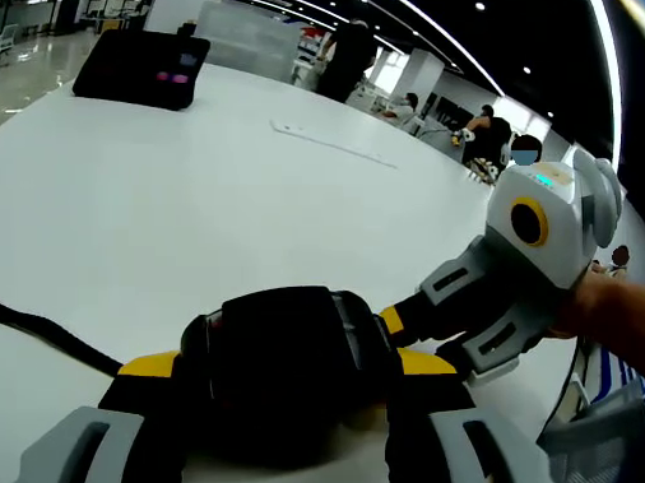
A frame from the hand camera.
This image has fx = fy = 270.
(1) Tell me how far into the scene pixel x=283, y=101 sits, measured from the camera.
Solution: 0.681 m
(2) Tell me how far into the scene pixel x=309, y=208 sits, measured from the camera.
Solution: 0.304 m
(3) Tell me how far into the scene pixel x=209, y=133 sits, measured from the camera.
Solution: 0.350 m
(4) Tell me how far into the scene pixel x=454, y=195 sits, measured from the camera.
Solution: 0.714 m
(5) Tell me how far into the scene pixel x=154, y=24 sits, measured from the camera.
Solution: 2.855 m
